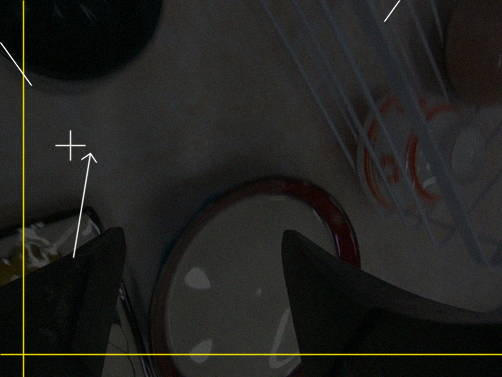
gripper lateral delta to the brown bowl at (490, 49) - 25 cm to the right
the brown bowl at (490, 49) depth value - 30 cm
